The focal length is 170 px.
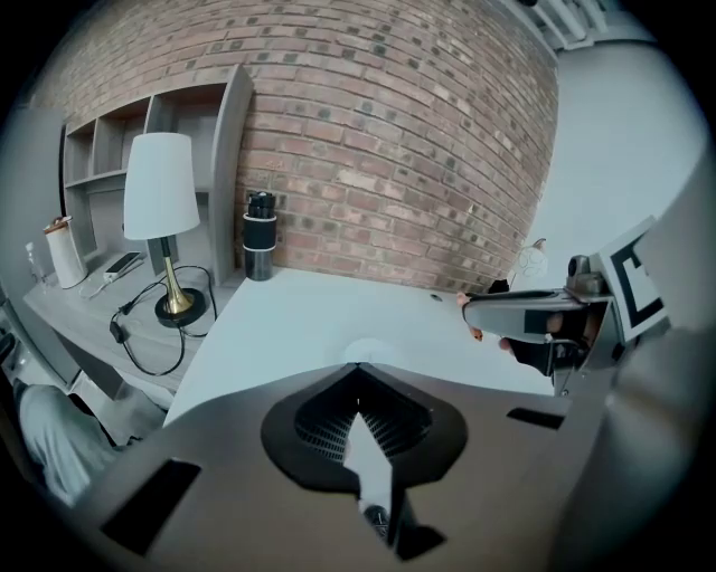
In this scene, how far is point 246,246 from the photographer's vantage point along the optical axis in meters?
0.40

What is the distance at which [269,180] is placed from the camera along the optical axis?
0.43m

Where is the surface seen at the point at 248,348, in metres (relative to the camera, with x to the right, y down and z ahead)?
(-0.202, 0.125, 0.277)

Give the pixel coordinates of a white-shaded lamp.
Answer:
(160, 218)

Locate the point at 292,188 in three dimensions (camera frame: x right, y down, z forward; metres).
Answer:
(-0.191, -0.286, 0.453)

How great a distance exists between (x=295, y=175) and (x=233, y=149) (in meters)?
0.19

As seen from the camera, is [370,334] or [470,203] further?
[470,203]

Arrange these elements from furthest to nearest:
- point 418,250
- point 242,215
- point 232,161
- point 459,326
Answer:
point 418,250 → point 459,326 → point 242,215 → point 232,161

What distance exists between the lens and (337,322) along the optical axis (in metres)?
0.41

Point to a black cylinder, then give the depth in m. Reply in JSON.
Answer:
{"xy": [258, 237], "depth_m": 0.396}

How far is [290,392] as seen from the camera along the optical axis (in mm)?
63

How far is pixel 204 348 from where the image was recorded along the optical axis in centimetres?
23.8

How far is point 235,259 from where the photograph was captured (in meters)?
0.52

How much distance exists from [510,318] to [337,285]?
49.6 cm

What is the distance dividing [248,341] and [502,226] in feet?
3.45

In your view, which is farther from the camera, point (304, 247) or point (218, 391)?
point (304, 247)

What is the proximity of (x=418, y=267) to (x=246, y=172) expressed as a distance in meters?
0.70

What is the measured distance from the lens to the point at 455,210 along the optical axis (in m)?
0.57

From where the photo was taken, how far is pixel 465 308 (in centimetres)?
14.8

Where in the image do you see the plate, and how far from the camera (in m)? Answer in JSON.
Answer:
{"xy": [365, 352], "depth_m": 0.338}
